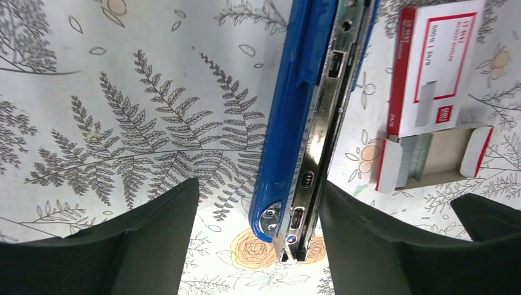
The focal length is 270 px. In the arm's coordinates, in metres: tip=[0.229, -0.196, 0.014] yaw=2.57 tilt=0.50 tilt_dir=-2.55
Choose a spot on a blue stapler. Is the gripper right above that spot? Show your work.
Blue stapler: pixel (330, 27)
Where the gripper would land: (257, 183)
Offset right in the image: about 0.025 m
Offset up in the image: about 0.079 m
Image right, in the arm's axes = (cos(yaw), sin(yaw)) = (cos(2.57), sin(2.57)) = (-0.841, 0.541)
Image up, in the arm's axes = (-sin(yaw), cos(yaw)) = (-0.541, -0.841)
Move = offset right * image right + offset up * image up = 0.025 * (-0.841, 0.541) + 0.079 * (-0.541, -0.841) = (-0.064, -0.053) m
Target = tip + move = (0.229, -0.196) + (-0.064, -0.053) = (0.165, -0.249) m
Distance to move = sqrt((-0.064)^2 + (-0.053)^2) = 0.083 m
Lined up (within 0.02 m)? 0.083 >= 0.02, so no
